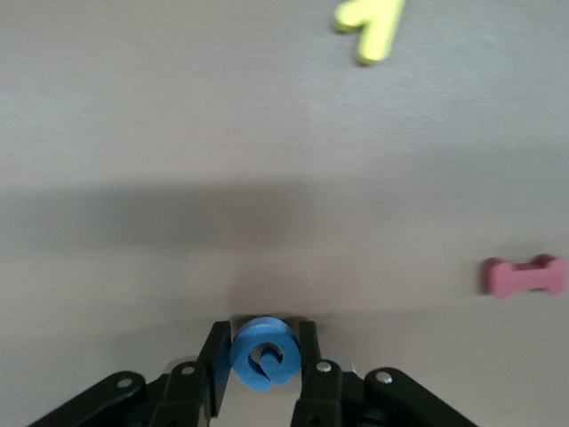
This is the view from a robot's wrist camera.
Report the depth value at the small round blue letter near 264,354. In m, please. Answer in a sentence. The small round blue letter near 264,354 sits 0.145 m from the camera.
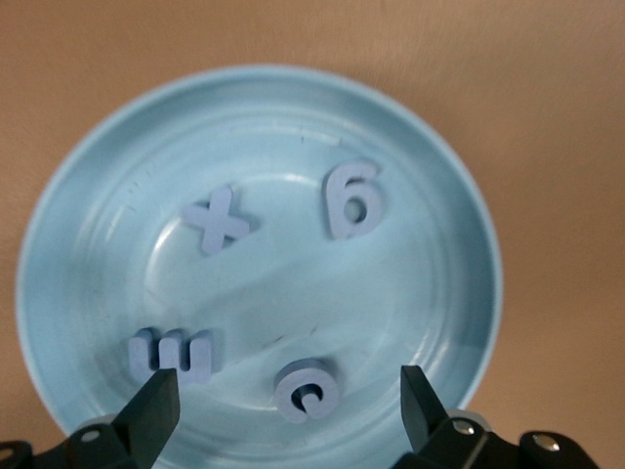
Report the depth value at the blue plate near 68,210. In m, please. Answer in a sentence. The blue plate near 68,210 sits 0.146 m from the camera.
